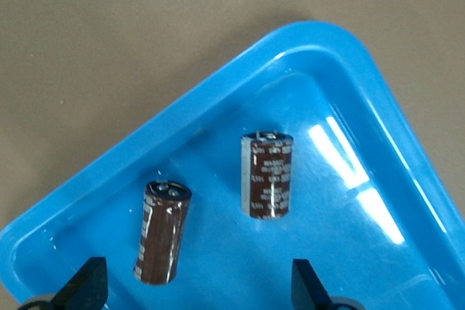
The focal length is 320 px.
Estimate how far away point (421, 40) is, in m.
0.178
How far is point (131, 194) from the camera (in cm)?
21.1
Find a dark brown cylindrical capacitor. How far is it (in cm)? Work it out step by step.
Position in the image: (166, 198)
Edge pixels: (150, 283), (170, 181)
Apparent size = √((170 − 150)² + (283 − 181)²) = 104 px
Actual size ≈ 6.6 cm
Distance from the camera = focal length × actual size / apparent size = 320 × 6.6 / 104 = 20.3 cm
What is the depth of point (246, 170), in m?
0.177
